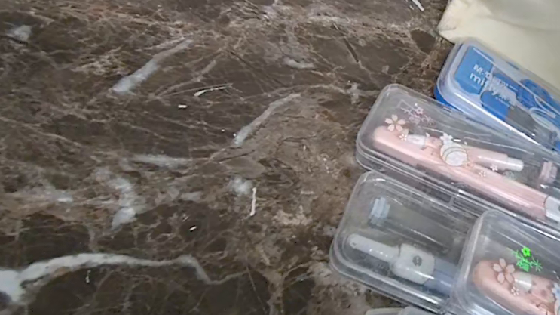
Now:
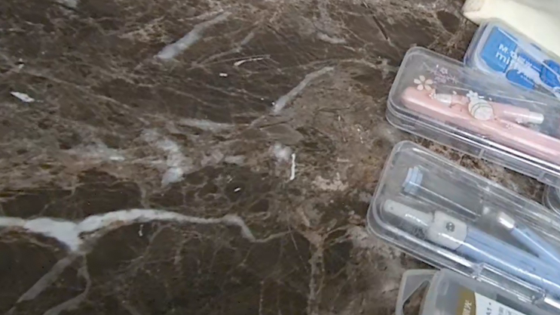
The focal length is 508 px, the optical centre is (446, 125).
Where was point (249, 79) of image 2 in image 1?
[209, 110]
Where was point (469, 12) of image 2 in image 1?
[444, 31]
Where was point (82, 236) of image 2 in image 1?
[24, 285]
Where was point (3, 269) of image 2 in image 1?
out of view
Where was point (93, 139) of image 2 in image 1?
[41, 180]
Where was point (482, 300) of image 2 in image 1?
out of view
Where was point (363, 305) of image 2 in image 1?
out of view
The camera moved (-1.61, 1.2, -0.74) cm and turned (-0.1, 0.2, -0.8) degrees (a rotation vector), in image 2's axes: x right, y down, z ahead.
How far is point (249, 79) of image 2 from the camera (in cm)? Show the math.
In image 1: (209, 110)
Lens distortion: small
Without the rotation = (209, 110) rotated by (0.1, -0.2, 0.8) degrees = (207, 106)
Disparity in x = 207 - 249 = -42 px
Pixels from centre = 207 - 446 = -239 px
Depth = (focal length * move right - pixels from centre * move ahead) / disparity = (508 * (-1.61) - (-239) * (-0.74)) / (-42) = (-817.88 - 176.86) / (-42) = -994.74 / (-42) = 23.7 cm
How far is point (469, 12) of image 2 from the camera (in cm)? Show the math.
In image 1: (444, 31)
Lens distortion: small, but non-square pixels can throw off triangulation
Depth ~ 32.5 cm
